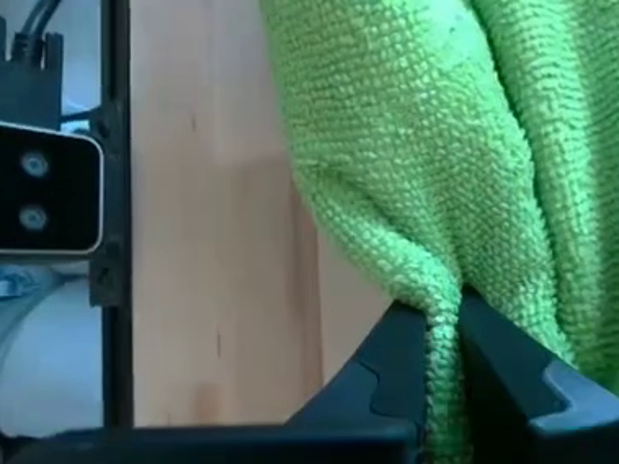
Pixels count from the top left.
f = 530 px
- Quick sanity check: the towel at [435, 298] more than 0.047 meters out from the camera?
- Yes
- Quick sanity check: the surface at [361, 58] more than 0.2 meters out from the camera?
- No
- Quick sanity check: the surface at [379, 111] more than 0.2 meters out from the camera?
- No
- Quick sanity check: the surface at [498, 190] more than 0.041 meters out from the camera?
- Yes
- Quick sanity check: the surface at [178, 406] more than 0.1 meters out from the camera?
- Yes
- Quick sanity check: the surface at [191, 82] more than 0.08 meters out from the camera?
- Yes
